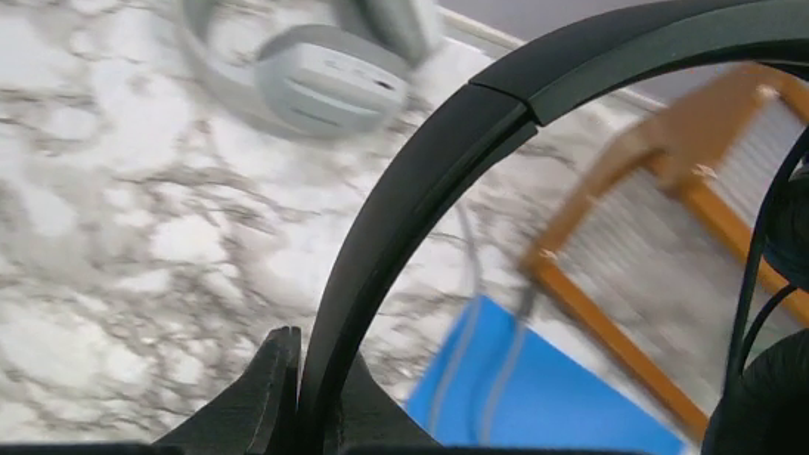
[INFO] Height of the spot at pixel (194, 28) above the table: 4 cm
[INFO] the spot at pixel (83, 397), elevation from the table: 0 cm
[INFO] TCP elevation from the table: 31 cm
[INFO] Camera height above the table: 45 cm
